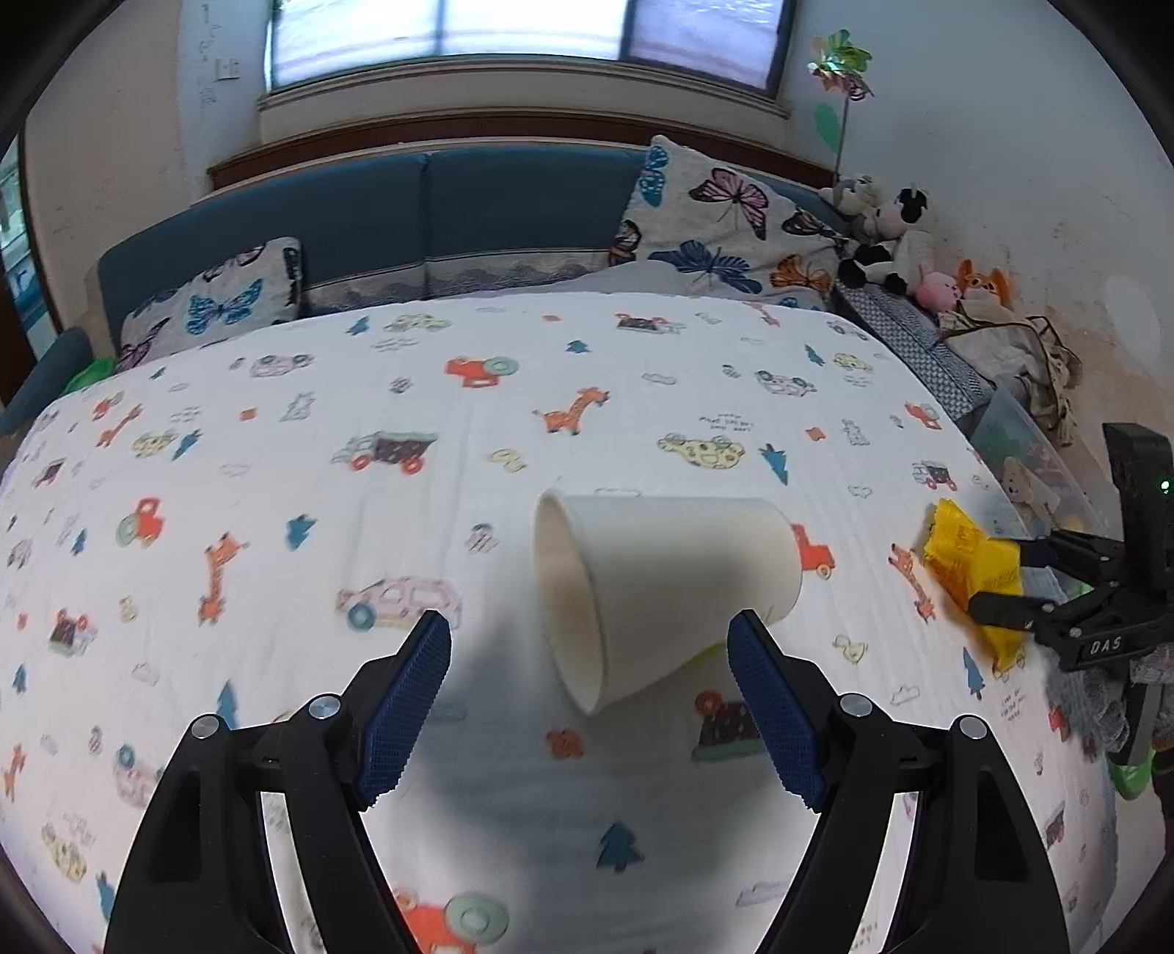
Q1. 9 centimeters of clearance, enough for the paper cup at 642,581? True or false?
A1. True.

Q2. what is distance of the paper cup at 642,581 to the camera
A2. I'd say 0.124 meters.

